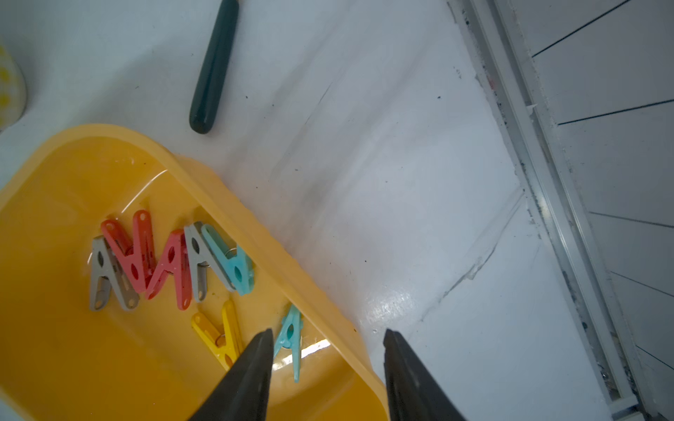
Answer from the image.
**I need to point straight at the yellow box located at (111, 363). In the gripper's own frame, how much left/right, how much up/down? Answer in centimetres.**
16 cm left and 9 cm down.

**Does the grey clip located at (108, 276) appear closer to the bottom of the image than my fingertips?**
No.

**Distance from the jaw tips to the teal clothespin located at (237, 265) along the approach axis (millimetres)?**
74 mm.

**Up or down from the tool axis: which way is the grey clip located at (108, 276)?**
Down.

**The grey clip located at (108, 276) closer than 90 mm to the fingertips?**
No.

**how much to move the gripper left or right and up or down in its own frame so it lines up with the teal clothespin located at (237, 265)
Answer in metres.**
0.07 m left and 0.02 m down.

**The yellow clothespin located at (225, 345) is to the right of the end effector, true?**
No.

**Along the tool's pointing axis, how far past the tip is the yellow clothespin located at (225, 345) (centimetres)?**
6 cm.

